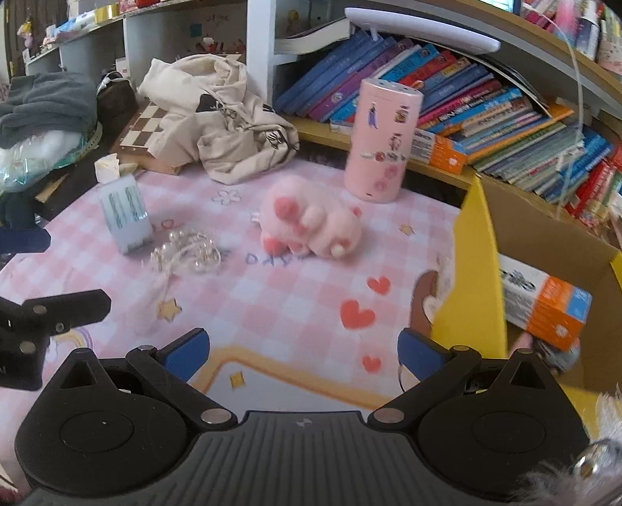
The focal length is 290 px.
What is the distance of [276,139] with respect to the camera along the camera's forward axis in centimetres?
42.4

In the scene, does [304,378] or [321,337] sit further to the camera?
[321,337]

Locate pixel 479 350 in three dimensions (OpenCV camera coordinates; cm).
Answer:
(9.7, 5.5, 14.2)

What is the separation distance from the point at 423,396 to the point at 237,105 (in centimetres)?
44.3

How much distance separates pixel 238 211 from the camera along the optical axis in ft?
1.202

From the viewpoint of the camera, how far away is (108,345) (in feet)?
0.699

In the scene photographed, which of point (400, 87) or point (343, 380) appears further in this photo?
point (400, 87)

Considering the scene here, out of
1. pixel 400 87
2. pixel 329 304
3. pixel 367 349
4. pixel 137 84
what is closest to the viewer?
pixel 367 349

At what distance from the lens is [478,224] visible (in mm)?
217

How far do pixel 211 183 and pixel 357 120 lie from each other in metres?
0.226

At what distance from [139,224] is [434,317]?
1.031 feet

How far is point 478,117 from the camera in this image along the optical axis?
1.317 feet

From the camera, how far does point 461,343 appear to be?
175 mm

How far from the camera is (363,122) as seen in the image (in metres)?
0.346

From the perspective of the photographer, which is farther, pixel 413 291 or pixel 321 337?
pixel 413 291

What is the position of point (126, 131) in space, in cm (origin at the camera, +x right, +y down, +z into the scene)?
(-32.1, -21.6, 41.2)

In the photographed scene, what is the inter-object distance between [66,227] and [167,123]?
0.217m

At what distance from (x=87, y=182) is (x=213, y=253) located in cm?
31.2

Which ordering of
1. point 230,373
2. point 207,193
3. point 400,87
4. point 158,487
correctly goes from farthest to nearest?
point 207,193 → point 400,87 → point 230,373 → point 158,487

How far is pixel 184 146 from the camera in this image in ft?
1.265

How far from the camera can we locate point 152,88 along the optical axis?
348mm

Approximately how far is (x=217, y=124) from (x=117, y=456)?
44.0 cm

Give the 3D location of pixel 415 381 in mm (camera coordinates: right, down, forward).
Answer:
(91, 109, 224)
